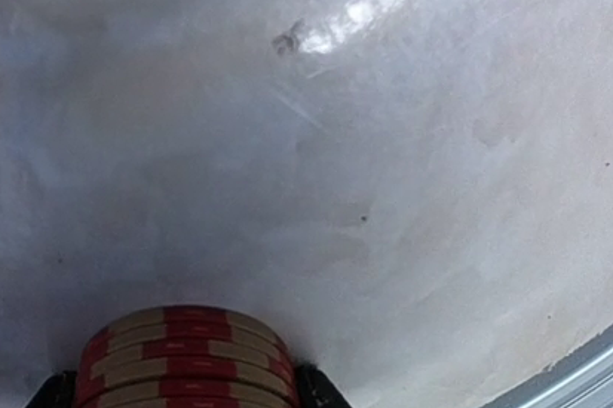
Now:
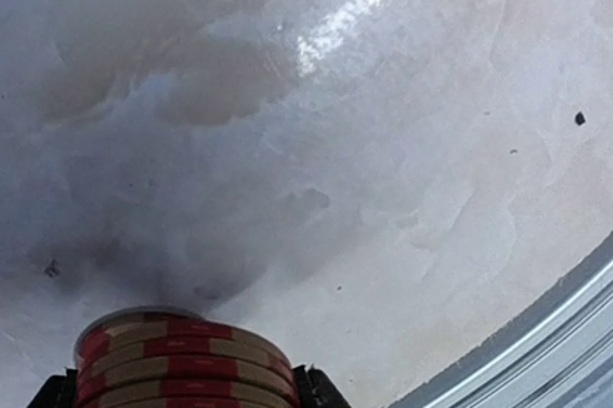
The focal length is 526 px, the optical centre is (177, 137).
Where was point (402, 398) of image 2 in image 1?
[572, 353]
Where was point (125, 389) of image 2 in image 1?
on the gripper
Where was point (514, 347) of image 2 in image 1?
out of view
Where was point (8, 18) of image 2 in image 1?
out of view
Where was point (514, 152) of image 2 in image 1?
out of view
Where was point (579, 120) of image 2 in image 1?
out of view
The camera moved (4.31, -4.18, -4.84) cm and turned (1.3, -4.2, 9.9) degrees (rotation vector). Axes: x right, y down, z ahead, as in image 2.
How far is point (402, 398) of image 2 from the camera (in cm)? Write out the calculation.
Match in image 1: (572, 353)
Lens distortion: too large to triangulate
Depth by eye: about 13.5 cm
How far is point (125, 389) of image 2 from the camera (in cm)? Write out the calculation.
Match in image 1: it moves with the camera, so can't triangulate
Depth by eye: about 7.0 cm
